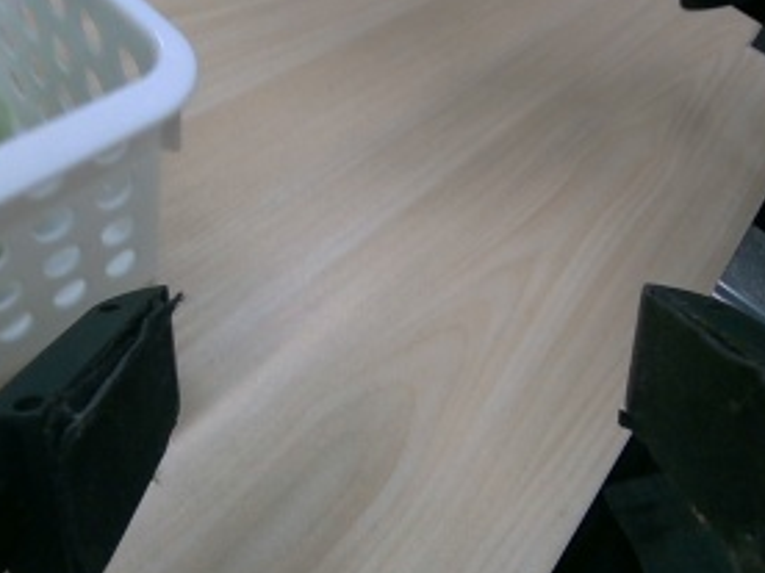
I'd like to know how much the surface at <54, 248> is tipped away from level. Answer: 86 degrees.
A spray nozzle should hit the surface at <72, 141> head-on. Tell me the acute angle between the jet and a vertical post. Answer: 5 degrees.
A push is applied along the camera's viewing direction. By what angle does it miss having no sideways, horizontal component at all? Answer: 38 degrees.
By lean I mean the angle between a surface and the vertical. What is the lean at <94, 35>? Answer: 3 degrees.
